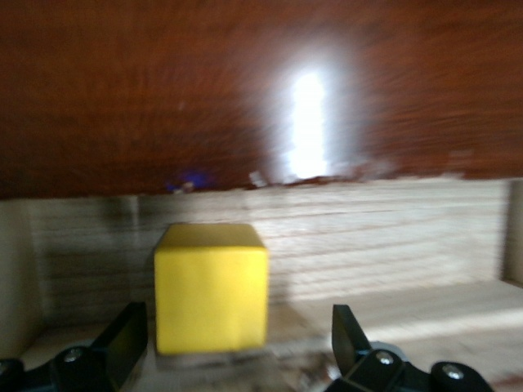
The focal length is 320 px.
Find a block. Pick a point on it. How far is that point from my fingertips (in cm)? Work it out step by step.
Where the fingertips would meet: pixel (242, 312), depth ≈ 16.4 cm
Block: pixel (211, 287), depth ≈ 12.4 cm
Forward = object depth - fingertip depth = 12.4 - 16.4 = -4.0 cm
Right of the fingertips ≈ -1.0 cm
Down from the fingertips ≈ -2.4 cm
Straight-line distance = √(forward² + right² + down²) = √((-4.0)² + (-1.0)² + (-2.4)²) = 4.8 cm
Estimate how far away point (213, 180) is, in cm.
9.5
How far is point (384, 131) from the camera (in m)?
0.102
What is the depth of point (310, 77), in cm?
9.6
